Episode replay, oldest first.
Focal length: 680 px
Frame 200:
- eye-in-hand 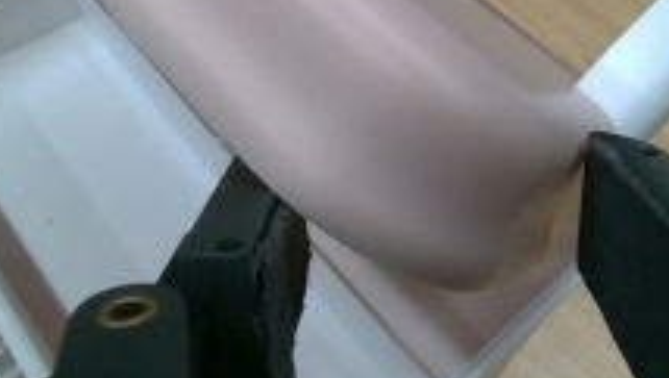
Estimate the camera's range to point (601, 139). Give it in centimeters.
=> The depth is 9.4 cm.
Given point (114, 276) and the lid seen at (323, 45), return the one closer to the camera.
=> The lid seen at (323, 45) is closer to the camera.
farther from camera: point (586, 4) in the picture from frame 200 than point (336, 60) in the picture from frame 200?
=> Yep
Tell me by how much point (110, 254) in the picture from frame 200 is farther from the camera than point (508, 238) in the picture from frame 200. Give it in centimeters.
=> My estimate is 13.8 cm.
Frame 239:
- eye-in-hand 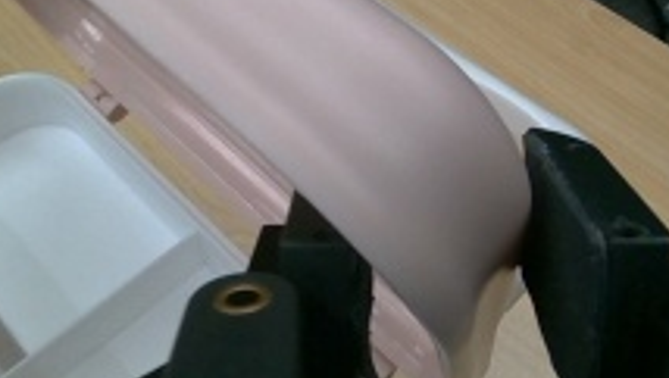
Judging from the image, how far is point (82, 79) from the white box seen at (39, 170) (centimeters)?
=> Estimated: 18.1 cm.
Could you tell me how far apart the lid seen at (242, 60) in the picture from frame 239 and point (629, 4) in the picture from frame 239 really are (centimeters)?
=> That's roughly 151.0 cm.
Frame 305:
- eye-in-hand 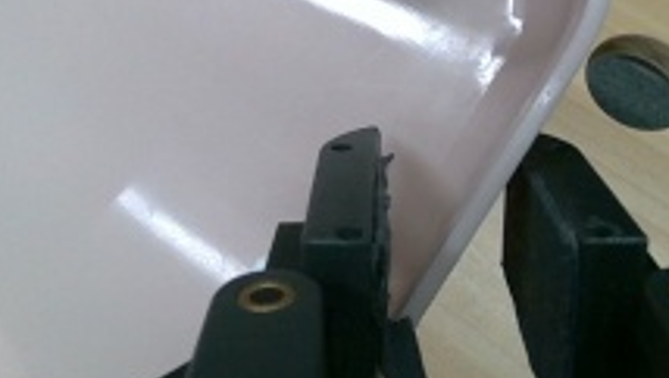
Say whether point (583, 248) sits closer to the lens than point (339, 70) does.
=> Yep
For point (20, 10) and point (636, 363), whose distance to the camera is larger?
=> Point (20, 10), it's more distant.
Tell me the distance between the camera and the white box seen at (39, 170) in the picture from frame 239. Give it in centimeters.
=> I'd estimate 28.0 cm.
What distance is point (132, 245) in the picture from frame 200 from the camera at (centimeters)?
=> Looks like 23.2 cm.
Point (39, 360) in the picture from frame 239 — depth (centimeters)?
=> Maybe 23.4 cm.
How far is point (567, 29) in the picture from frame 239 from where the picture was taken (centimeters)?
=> Looks like 47.6 cm.
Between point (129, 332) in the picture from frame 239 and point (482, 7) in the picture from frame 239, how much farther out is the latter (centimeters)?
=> Depth difference is 23.0 cm.
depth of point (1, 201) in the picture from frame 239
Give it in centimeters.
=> Roughly 27.3 cm.
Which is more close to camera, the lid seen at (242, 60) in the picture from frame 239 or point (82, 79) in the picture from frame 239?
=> The lid seen at (242, 60) in the picture from frame 239.
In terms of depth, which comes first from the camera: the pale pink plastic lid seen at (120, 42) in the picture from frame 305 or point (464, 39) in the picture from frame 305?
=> It's point (464, 39) in the picture from frame 305.
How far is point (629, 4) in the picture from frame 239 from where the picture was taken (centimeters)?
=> Roughly 138.7 cm from the viewpoint.
